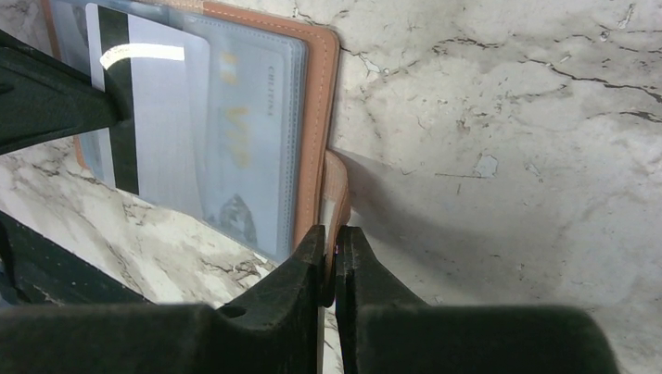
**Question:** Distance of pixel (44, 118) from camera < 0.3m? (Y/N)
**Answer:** Y

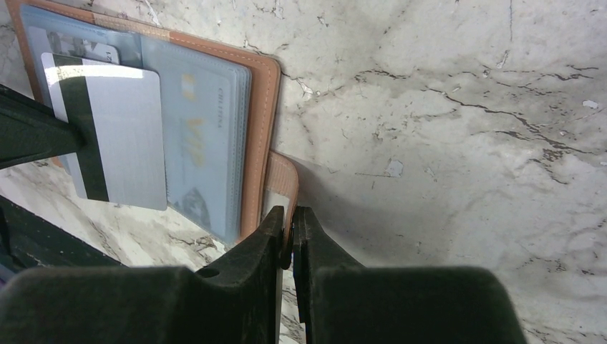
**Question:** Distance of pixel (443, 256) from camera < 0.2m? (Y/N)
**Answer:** Y

